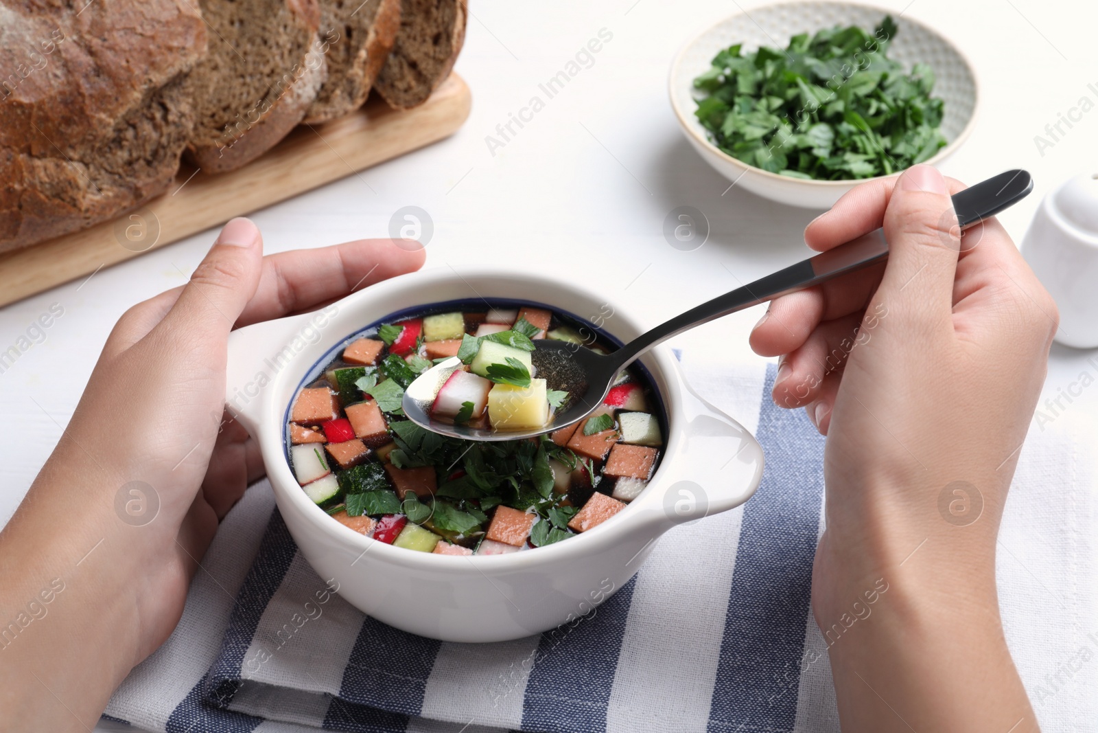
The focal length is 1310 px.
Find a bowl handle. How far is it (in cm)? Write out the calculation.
Position in the image: (711, 463)
Opposite edges: (705, 516), (716, 407)
Span in pixels = sqrt((716 - 705)^2 + (516 - 407)^2) = 110 px
Real span ≈ 3.0 cm
Depth = focal length * real span / span in pixels = 1310 * 3.0 / 110 = 35.7 cm
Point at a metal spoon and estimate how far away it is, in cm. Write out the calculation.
Position in the image: (605, 368)
Opposite edges: (425, 425), (1031, 183)
Span in pixels = sqrt((1031 - 425)^2 + (425 - 183)^2) = 653 px
Real span ≈ 20.0 cm
Depth = focal length * real span / span in pixels = 1310 * 20.0 / 653 = 40.1 cm
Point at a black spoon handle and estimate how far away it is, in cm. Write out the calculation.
Position in the image: (832, 263)
Opposite edges: (612, 355), (1030, 181)
Span in pixels = sqrt((1030 - 612)^2 + (355 - 181)^2) = 453 px
Real span ≈ 13.9 cm
Depth = focal length * real span / span in pixels = 1310 * 13.9 / 453 = 40.2 cm
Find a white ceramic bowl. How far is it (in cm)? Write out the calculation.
Position in the image: (481, 582)
Opposite edges: (230, 410), (740, 502)
Span in pixels = sqrt((740 - 230)^2 + (502 - 410)^2) = 518 px
Real span ≈ 14.4 cm
Depth = focal length * real span / span in pixels = 1310 * 14.4 / 518 = 36.4 cm
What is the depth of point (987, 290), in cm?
40.0
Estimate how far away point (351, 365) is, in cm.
41.4
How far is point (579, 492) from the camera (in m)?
0.388
